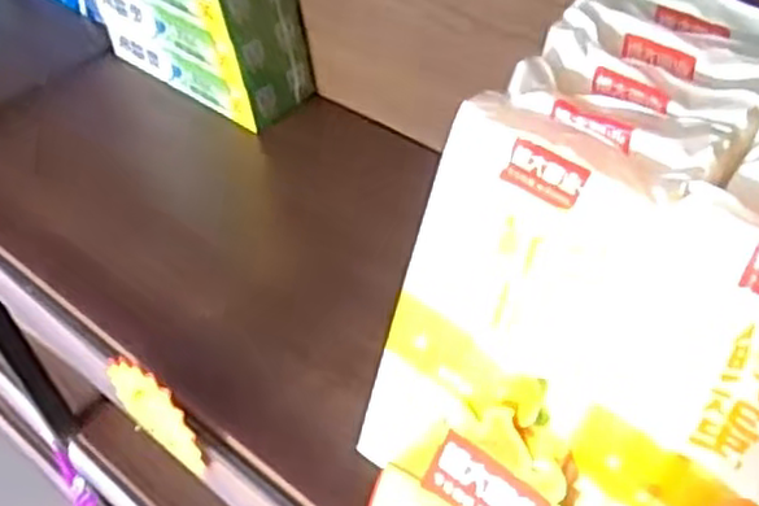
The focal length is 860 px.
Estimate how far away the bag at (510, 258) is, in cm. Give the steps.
Opposite edges: (501, 94), (380, 466)
Real size ≈ 21.7 cm
Size in the image = √((501 - 380)² + (466 - 94)²) = 391 px
Depth = focal length · real size / size in the image = 860 · 21.7 / 391 = 47.7 cm
